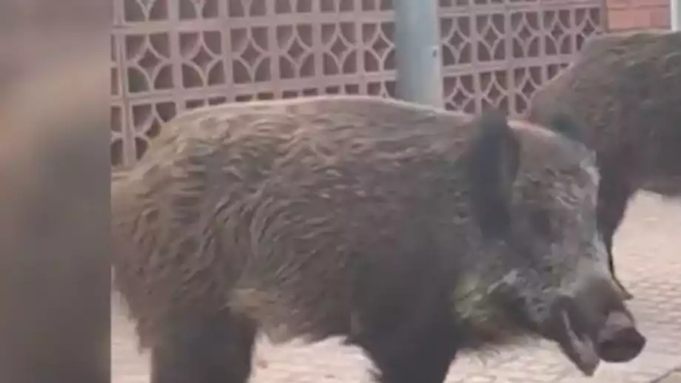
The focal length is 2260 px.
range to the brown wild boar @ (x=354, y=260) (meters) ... 4.92
